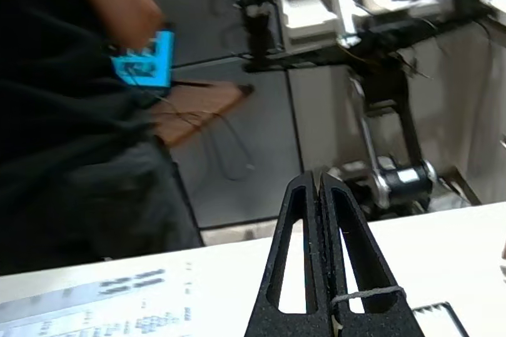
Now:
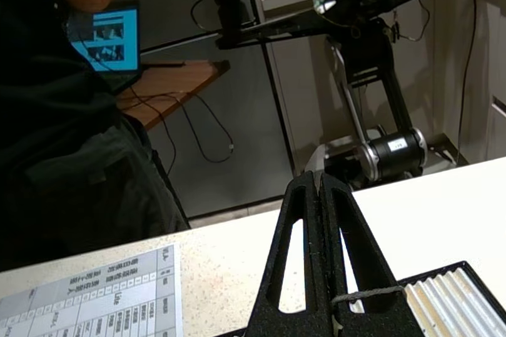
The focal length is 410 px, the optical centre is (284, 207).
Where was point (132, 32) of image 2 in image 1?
[165, 51]
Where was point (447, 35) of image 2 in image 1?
[463, 73]
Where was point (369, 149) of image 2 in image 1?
[379, 177]
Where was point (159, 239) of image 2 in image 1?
[183, 253]
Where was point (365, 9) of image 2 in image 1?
[386, 47]
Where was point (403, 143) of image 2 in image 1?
[413, 174]
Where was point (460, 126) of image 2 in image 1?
[470, 161]
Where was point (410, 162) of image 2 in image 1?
[419, 193]
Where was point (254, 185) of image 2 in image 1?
[266, 202]
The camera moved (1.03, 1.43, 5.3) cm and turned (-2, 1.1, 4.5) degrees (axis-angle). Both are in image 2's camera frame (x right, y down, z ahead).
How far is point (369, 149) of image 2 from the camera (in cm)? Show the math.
Same point in image 1: (379, 177)
Lens distortion: small
Corrected for the turn = (379, 177) rotated by (2, -1.1, -4.5) degrees = (368, 156)
Shift in y = 156 - 149 = 7 px, too small to triangulate
Estimated depth ≈ 120.9 cm
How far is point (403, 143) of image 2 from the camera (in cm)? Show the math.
Same point in image 1: (413, 174)
Lens distortion: small
Corrected for the turn = (413, 174) rotated by (2, -1.1, -4.5) degrees = (401, 150)
Shift in y = 150 - 143 = 7 px, too small to triangulate
Estimated depth ≈ 118.9 cm
